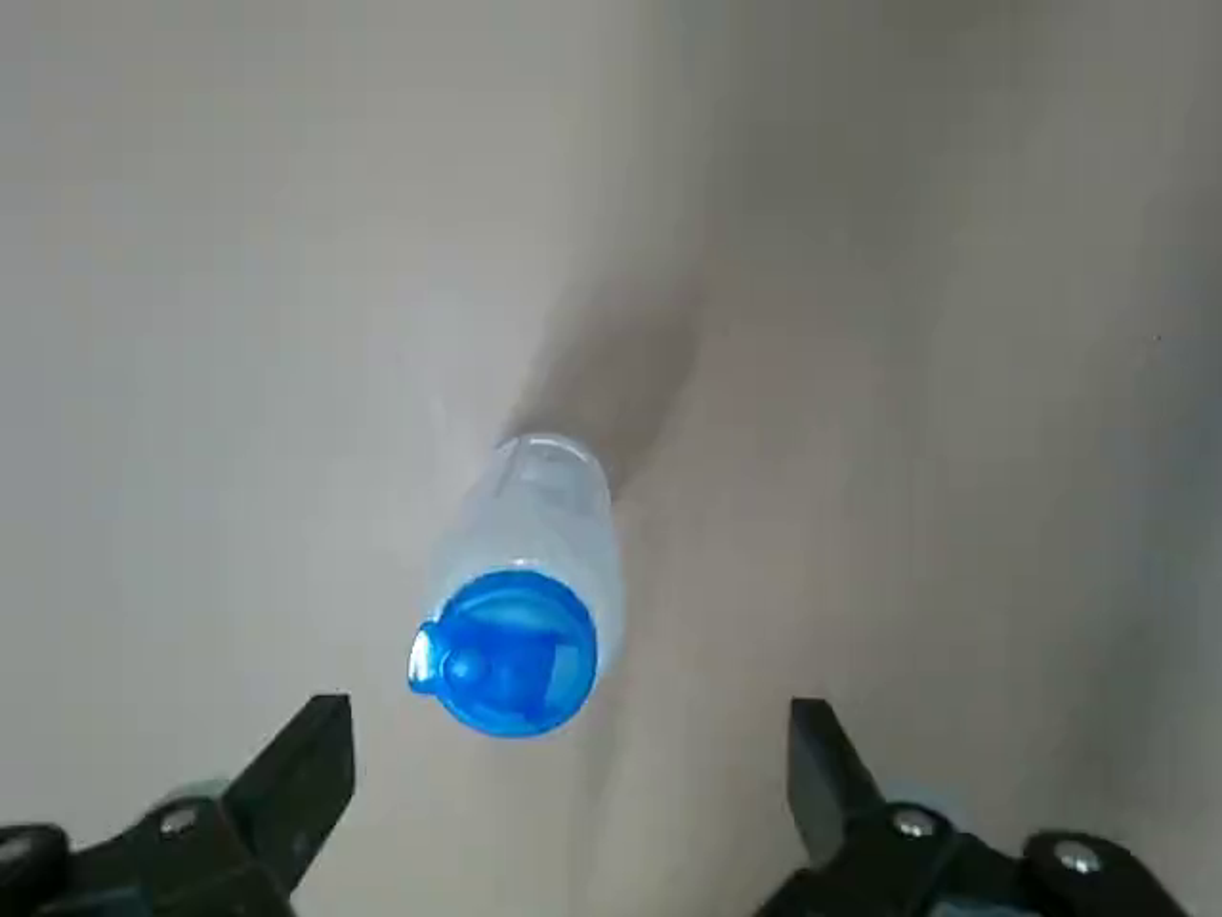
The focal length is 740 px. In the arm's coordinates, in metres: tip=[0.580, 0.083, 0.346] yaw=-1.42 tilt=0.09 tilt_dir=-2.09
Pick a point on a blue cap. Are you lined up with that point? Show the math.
Blue cap: at (506, 654)
Going straight down, the gripper lands at: (574, 458)
Gap right in the picture ≈ -0.025 m
Gap up in the picture ≈ -0.036 m
Picture right, in the arm's axes = (cos(yaw), sin(yaw)) = (cos(-1.42), sin(-1.42)) = (0.150, -0.989)
Picture up, in the arm's axes = (-sin(yaw), cos(yaw)) = (0.989, 0.150)
Move = gap right · picture right + gap up · picture up = -0.025 · (0.150, -0.989) + (-0.036) · (0.989, 0.150) = (-0.039, 0.019) m
Goal = tip + move = (0.580, 0.083) + (-0.039, 0.019) = (0.541, 0.102) m
Length of the move = √((-0.039)² + 0.019²) = 0.043 m
Lined up (within 0.02 m)? 0.043 ≥ 0.02, so no
